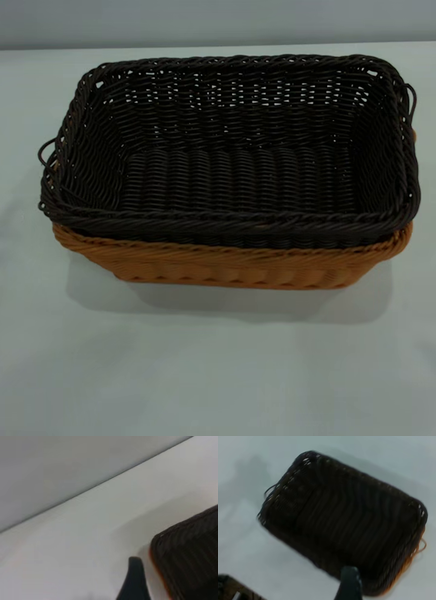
From the camera, how far is the spot at (243, 441)? Answer: About 84.2 cm.
Out of the spot at (271, 498) and the brown basket seen at (410, 559), which is closer in? Answer: The brown basket seen at (410, 559).
What's the spatial distance between the brown basket seen at (410, 559) and the black basket seen at (347, 522)? Answer: About 17.8 cm.
Checking: how far is the black basket seen at (347, 522) from my camera right now? Answer: About 64.2 cm.
i need the depth for the spot at (292, 470) Answer: About 61.8 cm.
